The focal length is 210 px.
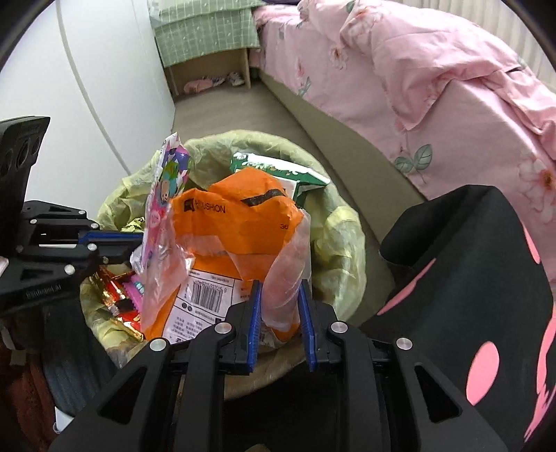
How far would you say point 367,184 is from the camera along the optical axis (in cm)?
59.6

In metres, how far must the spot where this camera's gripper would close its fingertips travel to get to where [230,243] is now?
0.043

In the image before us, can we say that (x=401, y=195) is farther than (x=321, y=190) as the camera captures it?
Yes

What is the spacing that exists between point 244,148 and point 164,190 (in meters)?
0.085

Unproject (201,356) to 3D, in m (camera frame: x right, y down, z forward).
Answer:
(-0.026, 0.041, 0.060)

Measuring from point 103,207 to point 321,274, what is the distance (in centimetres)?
19.1

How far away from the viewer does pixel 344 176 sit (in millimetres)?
724

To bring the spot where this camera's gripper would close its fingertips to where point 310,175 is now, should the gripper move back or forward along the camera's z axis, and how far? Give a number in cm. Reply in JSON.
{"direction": "forward", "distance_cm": 2.3}

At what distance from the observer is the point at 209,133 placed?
3.412ft

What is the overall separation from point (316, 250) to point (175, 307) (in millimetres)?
104

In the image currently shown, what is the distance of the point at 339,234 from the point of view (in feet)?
0.424

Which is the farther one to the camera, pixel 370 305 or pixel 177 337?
pixel 370 305

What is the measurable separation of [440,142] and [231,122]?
3.532 feet

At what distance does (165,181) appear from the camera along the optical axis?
0.439ft

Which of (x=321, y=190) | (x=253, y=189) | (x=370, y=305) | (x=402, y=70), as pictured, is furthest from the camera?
(x=370, y=305)

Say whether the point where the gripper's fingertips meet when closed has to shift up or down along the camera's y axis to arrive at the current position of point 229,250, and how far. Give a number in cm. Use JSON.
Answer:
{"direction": "up", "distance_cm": 2.6}

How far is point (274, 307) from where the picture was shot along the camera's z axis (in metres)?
0.112

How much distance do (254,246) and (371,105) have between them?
0.510 m

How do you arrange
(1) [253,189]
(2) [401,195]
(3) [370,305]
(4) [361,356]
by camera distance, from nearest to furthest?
1. (4) [361,356]
2. (1) [253,189]
3. (2) [401,195]
4. (3) [370,305]

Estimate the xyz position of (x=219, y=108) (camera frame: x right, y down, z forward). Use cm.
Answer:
(-37.7, -80.5, 117.8)

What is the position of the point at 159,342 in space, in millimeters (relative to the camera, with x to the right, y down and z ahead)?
(-44, 41, 64)

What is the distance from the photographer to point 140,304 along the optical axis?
124 millimetres

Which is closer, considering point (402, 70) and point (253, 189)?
point (253, 189)

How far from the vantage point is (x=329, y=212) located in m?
0.141

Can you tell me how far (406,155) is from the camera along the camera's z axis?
390 mm

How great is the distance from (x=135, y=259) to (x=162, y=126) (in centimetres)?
110.5

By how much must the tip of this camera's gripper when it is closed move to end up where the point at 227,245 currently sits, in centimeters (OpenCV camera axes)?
(-3.3, -2.9, 0.3)
